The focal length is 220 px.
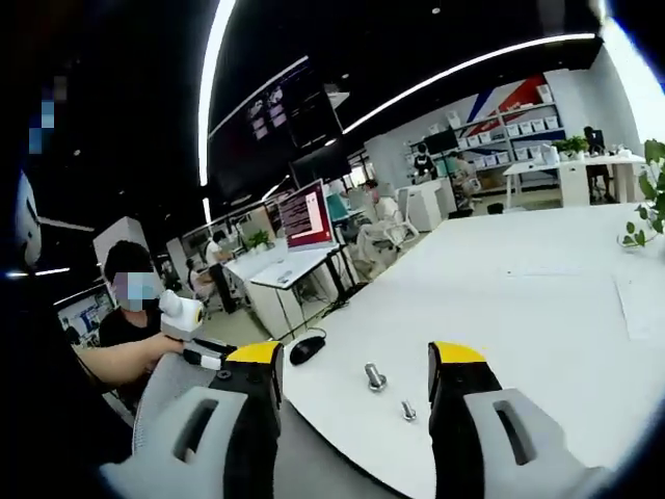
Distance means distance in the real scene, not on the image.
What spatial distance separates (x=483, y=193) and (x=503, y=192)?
1.673 feet

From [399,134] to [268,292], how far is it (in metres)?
5.06

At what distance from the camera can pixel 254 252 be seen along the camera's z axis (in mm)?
3264

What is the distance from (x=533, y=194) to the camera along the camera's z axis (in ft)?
10.37

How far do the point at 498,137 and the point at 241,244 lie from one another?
19.791 feet

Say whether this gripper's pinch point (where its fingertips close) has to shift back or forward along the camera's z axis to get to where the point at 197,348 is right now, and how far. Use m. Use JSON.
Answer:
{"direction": "forward", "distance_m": 0.134}

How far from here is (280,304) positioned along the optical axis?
2130 mm

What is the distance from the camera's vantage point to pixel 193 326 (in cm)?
27.5

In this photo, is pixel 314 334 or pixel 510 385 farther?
pixel 314 334

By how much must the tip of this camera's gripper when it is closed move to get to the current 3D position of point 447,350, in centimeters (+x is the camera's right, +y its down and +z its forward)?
(3.2, -1.0, -4.5)

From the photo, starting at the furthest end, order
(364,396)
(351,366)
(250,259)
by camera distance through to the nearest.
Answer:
(250,259) → (351,366) → (364,396)

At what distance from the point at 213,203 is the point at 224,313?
2.69m

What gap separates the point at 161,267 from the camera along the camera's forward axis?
3883mm

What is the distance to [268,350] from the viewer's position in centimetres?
9.3

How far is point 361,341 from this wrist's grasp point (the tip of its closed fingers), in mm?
431

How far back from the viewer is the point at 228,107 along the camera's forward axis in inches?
87.46

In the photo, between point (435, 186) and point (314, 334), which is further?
point (435, 186)

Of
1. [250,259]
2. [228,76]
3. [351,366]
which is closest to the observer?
[351,366]

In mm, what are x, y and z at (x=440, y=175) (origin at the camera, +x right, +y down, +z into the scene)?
(1889, -1485, 4088)

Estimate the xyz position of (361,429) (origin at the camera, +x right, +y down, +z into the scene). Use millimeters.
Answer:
(22, 305, 274)

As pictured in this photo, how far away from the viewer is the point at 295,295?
230.8 cm

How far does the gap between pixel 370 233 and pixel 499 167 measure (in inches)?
156.11

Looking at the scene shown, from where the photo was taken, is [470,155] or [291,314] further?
[470,155]

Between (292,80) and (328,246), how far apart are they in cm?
63.5

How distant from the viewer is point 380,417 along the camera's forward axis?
0.29 meters

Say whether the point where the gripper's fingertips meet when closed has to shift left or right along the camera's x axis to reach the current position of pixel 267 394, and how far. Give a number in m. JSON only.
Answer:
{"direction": "left", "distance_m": 0.041}

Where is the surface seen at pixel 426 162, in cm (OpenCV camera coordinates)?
(175.6, -189.7, 446.6)
